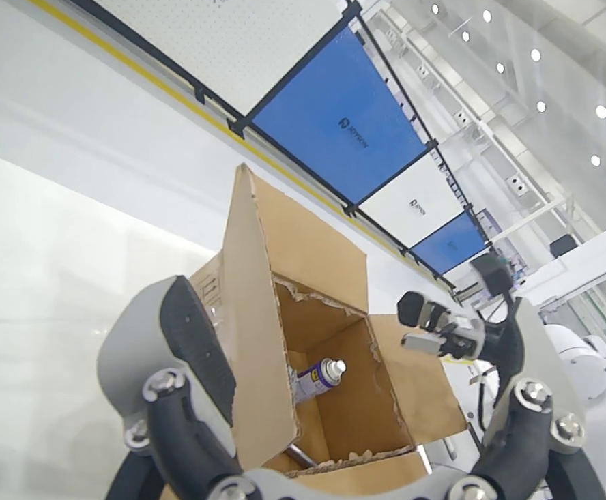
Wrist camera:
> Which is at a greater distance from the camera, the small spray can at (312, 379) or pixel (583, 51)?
Pixel (583, 51)
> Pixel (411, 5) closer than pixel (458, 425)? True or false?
False
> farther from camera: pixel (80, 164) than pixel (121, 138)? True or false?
False
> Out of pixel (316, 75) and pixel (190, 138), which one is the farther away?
Pixel (316, 75)
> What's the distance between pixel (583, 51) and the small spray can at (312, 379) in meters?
About 10.54 m
